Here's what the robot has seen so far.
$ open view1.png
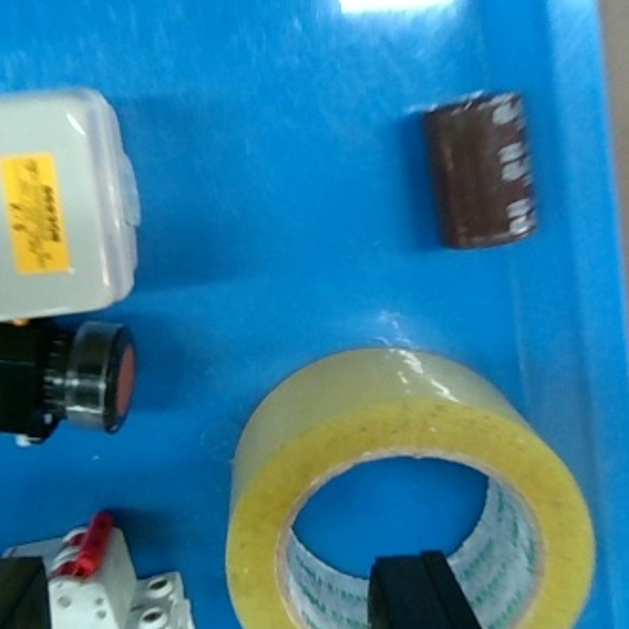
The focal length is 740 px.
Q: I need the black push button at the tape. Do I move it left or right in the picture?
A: right
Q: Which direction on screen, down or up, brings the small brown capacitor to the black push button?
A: down
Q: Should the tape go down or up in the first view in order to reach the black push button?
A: up
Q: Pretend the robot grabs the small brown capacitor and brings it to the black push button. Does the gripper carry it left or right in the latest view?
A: left
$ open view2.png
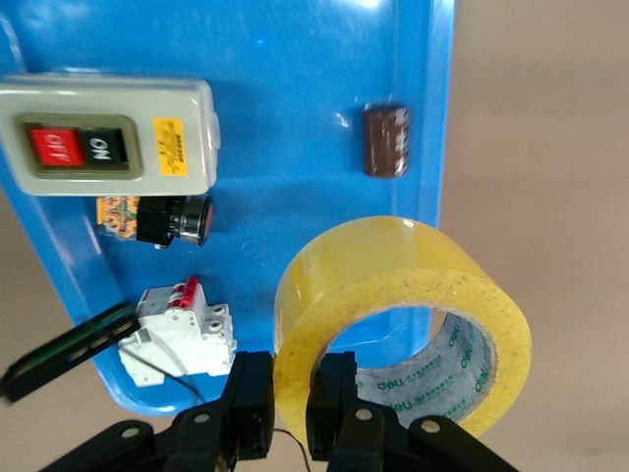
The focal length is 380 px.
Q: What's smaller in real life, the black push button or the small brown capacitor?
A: the black push button
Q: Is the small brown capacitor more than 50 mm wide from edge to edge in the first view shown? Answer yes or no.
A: no
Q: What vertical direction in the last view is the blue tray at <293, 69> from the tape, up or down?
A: up
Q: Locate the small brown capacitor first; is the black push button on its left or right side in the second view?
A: left
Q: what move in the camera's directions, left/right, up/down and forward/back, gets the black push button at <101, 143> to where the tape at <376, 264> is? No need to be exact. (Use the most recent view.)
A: 126 mm right, then 56 mm down, then 69 mm back
